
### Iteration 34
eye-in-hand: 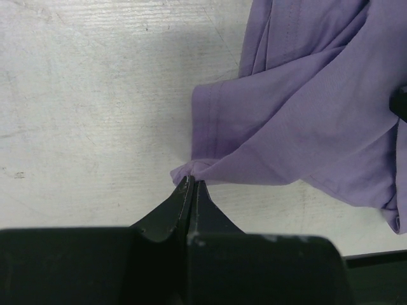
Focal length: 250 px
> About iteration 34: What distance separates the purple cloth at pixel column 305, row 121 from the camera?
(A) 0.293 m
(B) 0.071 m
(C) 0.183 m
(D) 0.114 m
C

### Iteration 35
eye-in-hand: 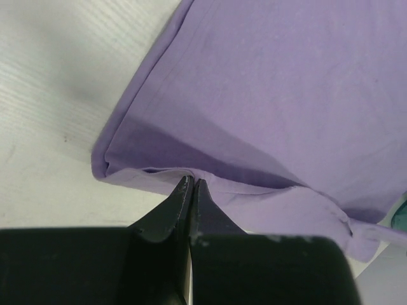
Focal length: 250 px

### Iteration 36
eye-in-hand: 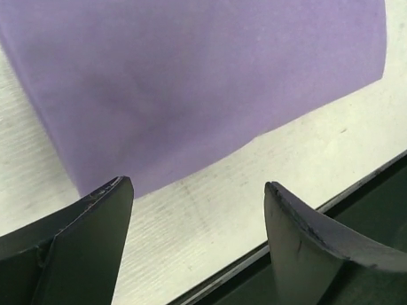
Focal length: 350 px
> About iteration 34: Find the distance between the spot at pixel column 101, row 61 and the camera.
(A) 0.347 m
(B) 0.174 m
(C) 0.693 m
B
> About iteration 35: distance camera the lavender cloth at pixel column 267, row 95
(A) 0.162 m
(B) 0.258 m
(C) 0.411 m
B

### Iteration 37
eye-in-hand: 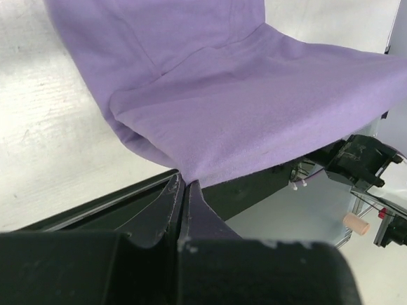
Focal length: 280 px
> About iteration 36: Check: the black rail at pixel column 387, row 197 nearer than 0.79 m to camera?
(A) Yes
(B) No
A
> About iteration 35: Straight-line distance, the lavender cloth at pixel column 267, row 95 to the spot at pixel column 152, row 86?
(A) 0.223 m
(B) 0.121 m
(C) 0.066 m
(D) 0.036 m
B
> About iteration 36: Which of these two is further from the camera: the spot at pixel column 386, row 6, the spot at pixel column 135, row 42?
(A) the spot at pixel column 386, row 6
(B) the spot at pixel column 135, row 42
A
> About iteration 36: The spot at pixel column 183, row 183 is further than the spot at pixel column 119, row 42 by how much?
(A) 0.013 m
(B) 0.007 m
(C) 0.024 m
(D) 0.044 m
D
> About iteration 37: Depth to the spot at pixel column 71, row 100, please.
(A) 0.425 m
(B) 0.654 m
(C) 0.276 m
C
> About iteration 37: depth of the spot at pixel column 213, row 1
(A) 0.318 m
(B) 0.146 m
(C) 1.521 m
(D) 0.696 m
A
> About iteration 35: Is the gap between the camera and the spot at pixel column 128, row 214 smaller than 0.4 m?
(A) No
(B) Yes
B
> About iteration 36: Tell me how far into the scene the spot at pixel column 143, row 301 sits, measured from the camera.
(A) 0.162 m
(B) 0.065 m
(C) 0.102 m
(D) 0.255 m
D
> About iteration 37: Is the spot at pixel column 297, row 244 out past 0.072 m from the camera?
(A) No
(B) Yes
A
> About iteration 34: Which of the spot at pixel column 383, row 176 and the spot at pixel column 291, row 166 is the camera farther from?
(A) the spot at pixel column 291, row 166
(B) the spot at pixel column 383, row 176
B
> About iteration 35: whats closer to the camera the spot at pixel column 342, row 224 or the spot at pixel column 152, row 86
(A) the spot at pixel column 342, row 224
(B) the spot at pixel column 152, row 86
B
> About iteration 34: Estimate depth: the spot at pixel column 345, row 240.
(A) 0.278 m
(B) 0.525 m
A
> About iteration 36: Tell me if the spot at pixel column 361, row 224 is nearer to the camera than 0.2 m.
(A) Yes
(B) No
B
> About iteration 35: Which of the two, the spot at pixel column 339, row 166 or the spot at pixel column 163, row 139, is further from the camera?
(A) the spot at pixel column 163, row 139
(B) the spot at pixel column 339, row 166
B
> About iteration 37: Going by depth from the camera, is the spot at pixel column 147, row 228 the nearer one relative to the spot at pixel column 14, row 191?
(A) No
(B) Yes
B
